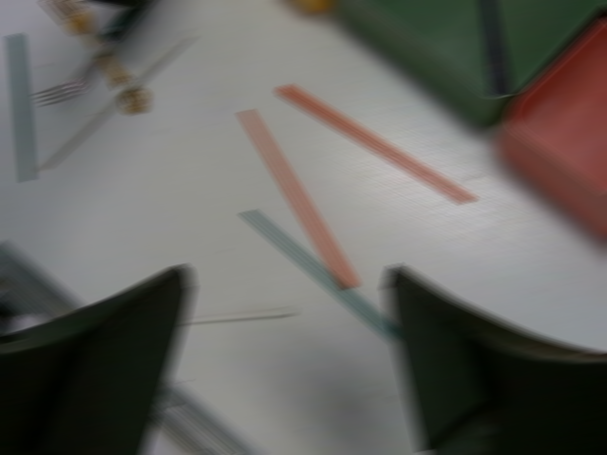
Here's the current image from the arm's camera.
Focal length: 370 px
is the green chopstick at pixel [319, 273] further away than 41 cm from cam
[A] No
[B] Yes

[A] No

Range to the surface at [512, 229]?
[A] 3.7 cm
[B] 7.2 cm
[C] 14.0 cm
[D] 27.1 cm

[D] 27.1 cm

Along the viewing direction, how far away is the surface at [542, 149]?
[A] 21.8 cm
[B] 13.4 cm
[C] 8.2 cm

[A] 21.8 cm

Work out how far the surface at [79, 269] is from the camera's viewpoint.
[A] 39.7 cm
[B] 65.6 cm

[A] 39.7 cm

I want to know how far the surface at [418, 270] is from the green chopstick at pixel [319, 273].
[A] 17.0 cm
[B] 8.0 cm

[B] 8.0 cm

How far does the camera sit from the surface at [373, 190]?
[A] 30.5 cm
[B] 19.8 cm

[A] 30.5 cm

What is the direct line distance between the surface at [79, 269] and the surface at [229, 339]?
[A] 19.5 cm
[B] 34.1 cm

[A] 19.5 cm

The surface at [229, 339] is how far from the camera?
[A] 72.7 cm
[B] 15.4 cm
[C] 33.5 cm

[C] 33.5 cm

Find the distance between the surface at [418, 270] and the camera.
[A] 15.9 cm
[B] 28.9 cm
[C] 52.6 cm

[B] 28.9 cm

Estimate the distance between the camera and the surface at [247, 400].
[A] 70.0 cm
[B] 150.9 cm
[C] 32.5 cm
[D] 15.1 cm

[C] 32.5 cm

